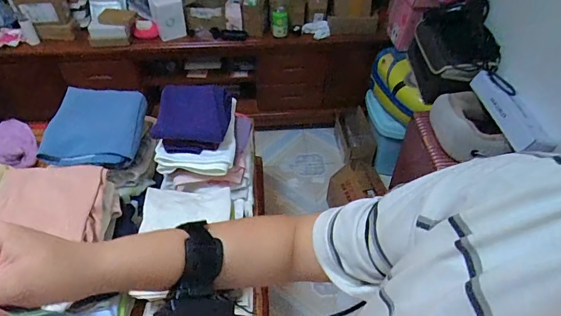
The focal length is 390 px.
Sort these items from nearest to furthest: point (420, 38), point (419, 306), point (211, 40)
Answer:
point (419, 306) → point (420, 38) → point (211, 40)

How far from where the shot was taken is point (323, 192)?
1901mm

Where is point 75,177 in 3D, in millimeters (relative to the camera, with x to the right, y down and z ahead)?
(-446, 43, 843)

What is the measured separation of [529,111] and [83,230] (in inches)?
50.05

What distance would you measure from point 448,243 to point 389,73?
61.48 inches

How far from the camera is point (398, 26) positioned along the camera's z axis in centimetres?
162.3

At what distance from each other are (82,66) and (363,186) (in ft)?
4.47

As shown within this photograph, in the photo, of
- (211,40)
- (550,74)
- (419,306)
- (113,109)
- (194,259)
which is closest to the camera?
(419,306)

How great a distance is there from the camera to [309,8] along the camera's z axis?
1.72m

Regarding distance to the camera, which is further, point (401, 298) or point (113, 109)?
point (113, 109)

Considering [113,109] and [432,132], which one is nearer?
[113,109]

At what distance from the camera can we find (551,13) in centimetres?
119.8

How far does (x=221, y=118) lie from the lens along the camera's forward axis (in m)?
1.06

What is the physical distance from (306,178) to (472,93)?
873mm

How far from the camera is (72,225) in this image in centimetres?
78.3

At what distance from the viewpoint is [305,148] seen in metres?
2.02

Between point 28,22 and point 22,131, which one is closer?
point 22,131

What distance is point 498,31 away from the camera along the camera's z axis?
1330 millimetres

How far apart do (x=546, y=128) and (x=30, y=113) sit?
91.72 inches

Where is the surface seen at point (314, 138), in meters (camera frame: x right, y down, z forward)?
(0.179, -0.105, 2.068)

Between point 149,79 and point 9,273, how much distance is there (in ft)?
5.72

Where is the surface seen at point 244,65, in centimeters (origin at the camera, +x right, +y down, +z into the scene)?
(-17.4, -44.9, 187.2)

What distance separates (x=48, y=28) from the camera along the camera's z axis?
5.464ft
